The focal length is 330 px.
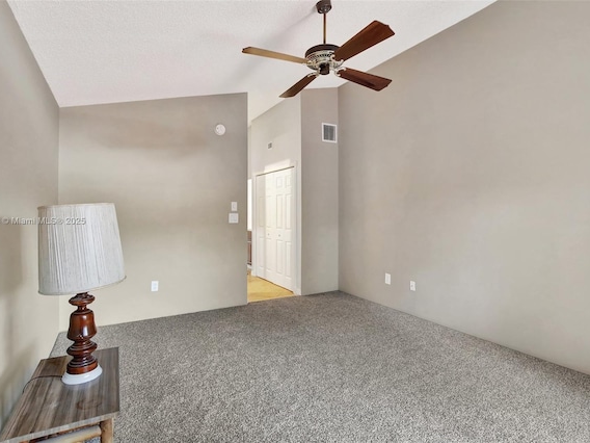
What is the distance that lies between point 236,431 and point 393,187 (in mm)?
3071

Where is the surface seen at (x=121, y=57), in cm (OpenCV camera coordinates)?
(-132, -124, 246)

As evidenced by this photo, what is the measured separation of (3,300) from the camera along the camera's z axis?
1.63m

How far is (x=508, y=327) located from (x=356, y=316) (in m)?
1.42

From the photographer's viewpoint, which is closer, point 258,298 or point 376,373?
point 376,373

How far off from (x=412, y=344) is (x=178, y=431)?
80.9 inches

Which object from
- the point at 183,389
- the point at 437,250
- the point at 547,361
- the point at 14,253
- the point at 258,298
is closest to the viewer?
the point at 14,253

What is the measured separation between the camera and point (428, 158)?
3555 mm

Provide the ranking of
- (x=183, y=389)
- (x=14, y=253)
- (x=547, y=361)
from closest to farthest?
(x=14, y=253), (x=183, y=389), (x=547, y=361)

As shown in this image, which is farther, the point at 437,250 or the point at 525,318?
the point at 437,250

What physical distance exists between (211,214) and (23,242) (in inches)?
82.2

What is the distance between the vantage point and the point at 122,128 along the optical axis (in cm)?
350

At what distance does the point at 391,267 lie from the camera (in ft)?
13.2

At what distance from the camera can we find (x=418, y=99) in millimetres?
3638

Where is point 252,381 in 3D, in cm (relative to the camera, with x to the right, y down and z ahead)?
(-29, 111, 229)

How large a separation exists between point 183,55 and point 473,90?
2.59 metres

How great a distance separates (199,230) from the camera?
3.90 metres

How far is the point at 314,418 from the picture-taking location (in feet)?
6.14

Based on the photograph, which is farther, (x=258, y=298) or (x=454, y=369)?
(x=258, y=298)

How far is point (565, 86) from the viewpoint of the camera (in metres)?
2.50

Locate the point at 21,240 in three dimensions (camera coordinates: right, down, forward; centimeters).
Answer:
(-166, 12, 195)

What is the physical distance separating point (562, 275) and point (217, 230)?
329cm

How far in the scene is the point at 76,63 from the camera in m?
2.42
